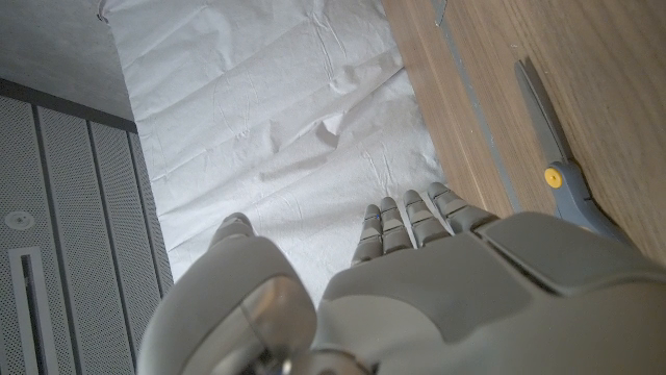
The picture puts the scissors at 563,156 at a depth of 18.4 cm.
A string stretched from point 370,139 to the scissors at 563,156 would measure 44.8 cm.
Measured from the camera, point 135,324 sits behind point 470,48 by 91.9 cm.
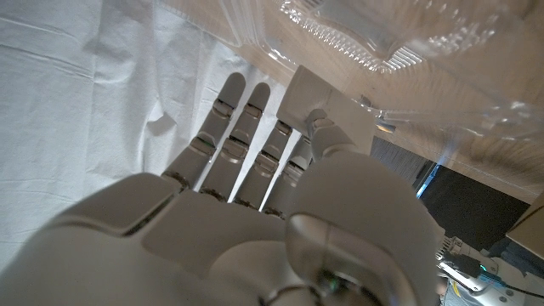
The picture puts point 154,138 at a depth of 49.8 cm.
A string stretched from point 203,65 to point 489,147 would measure 59.0 cm.
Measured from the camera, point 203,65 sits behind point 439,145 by 13.3 cm.
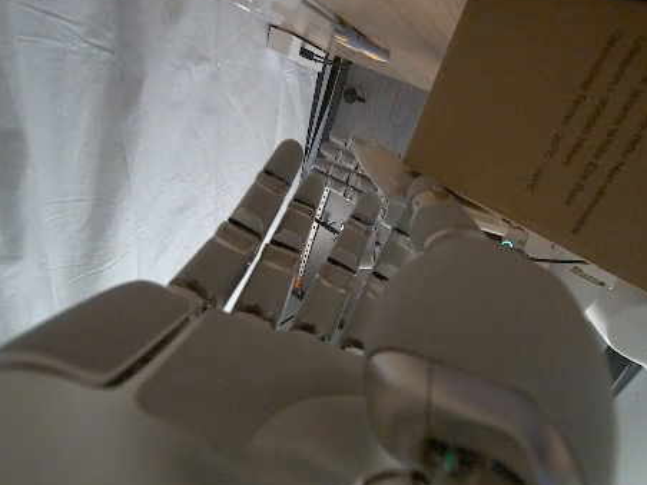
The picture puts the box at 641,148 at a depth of 10.5 cm.
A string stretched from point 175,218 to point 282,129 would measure 38.1 cm.
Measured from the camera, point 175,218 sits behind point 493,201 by 65.2 cm.
